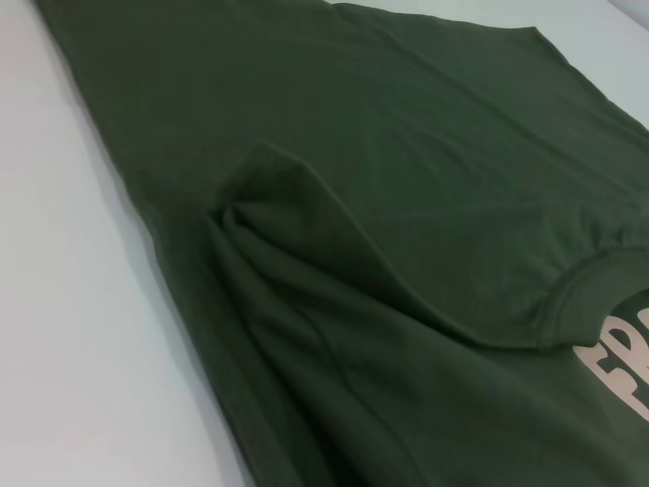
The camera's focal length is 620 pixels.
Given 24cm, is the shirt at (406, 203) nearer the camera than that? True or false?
False.
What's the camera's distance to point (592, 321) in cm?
That's 31.6cm.
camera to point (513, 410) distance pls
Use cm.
Its depth is about 24.1cm.
